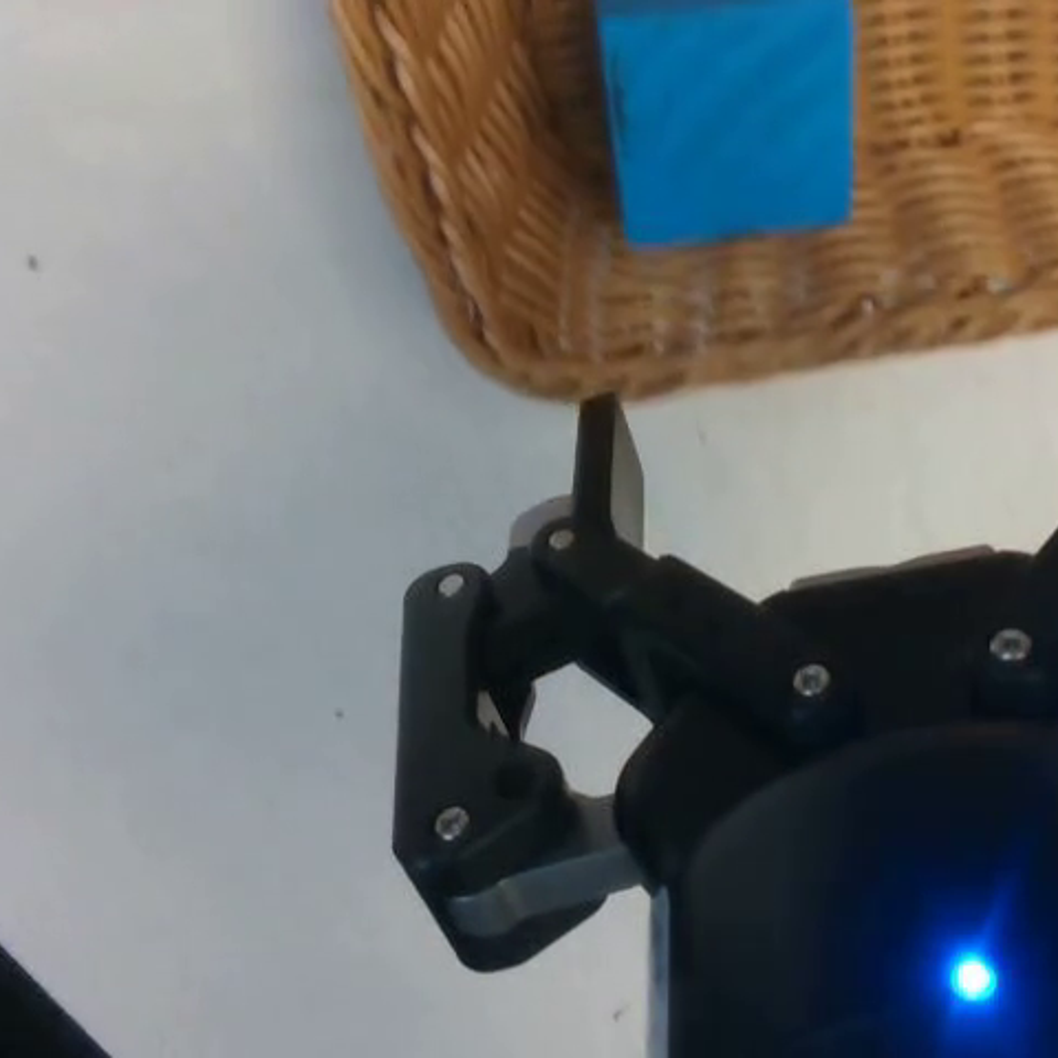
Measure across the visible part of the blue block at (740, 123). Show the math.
Physical span: about 4.9 cm
Edges: (611, 123), (851, 123)
Span in the image = 851 - 611 = 240 px
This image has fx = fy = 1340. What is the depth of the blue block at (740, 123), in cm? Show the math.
Distance = focal length * physical span / span in the image = 1340 * 4.9 / 240 = 27.4 cm
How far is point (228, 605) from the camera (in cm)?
43.6
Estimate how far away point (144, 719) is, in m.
0.467
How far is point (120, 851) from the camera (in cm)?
51.0
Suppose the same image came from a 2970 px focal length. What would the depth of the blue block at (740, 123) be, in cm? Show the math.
Distance = focal length * physical span / span in the image = 2970 * 4.9 / 240 = 60.6 cm
